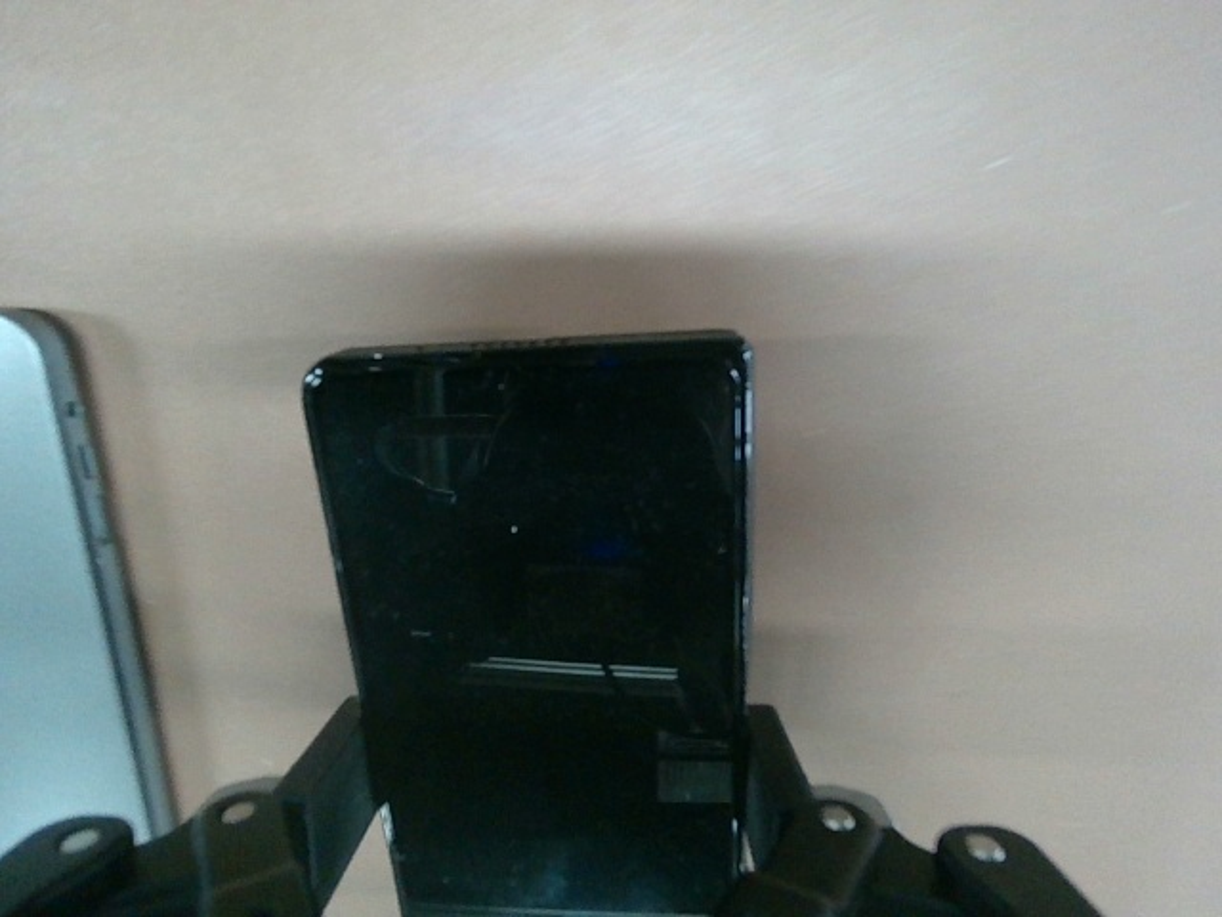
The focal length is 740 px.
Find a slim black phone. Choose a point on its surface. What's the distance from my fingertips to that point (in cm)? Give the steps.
Where the fingertips would meet: at (567, 730), depth ≈ 16.4 cm
Slim black phone: at (537, 497), depth ≈ 12.0 cm
Ahead = object depth - fingertip depth = 12.0 - 16.4 = -4.4 cm
Right of the fingertips ≈ -0.2 cm
Down from the fingertips ≈ -5.4 cm
Total distance = √(ahead² + right² + down²) = √((-4.4)² + (-0.2)² + (-5.4)²) = 7.0 cm
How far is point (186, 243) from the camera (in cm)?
15.5
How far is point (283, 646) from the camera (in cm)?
18.3
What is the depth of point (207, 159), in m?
0.150
